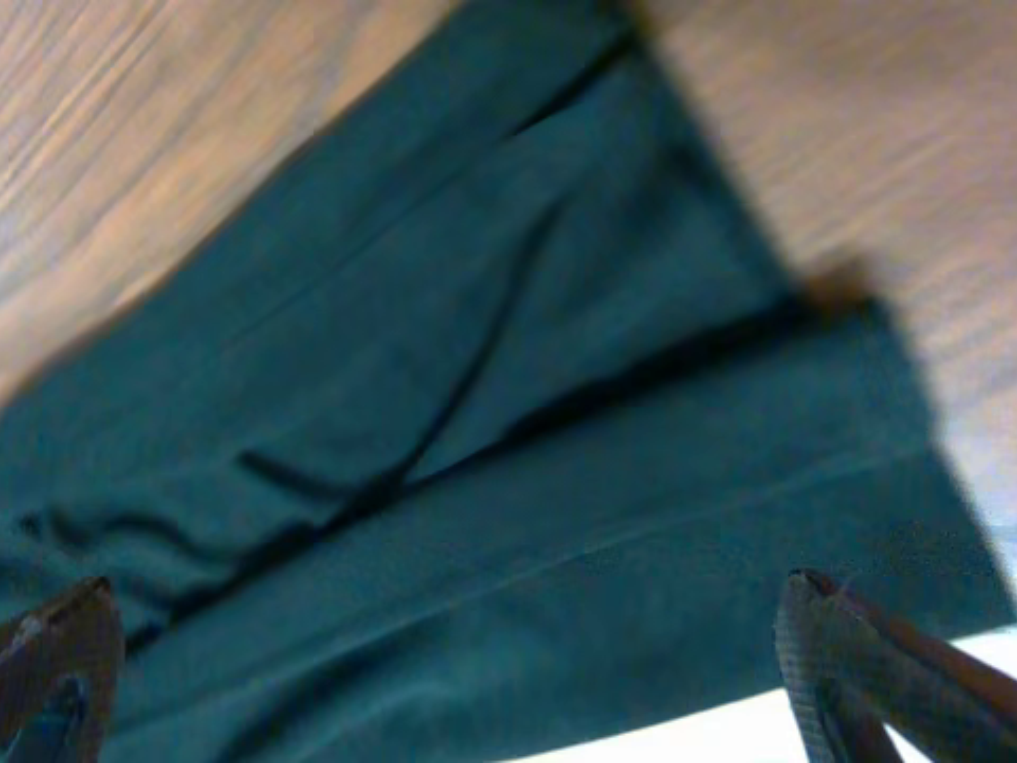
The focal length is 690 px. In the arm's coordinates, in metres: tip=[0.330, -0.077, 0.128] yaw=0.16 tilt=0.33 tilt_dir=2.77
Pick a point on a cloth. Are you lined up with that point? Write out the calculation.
Cloth: pixel (445, 463)
Going straight down, the gripper lands at: (565, 381)
Offset right in the image ≈ -0.040 m
Offset up in the image ≈ -0.033 m
Image right, in the arm's axes = (cos(yaw), sin(yaw)) = (cos(0.16), sin(0.16)) = (0.987, 0.159)
Image up, in the arm's axes = (-sin(yaw), cos(yaw)) = (-0.159, 0.987)
Move = offset right × image right + offset up × image up = -0.040 × (0.987, 0.159) + (-0.033) × (-0.159, 0.987) = (-0.034, -0.039) m
Target = tip + move = (0.330, -0.077) + (-0.034, -0.039) = (0.296, -0.116) m
Length of the move = √((-0.034)² + (-0.039)²) = 0.052 m
Lined up (within 0.02 m)? 0.052 ≥ 0.02, so no
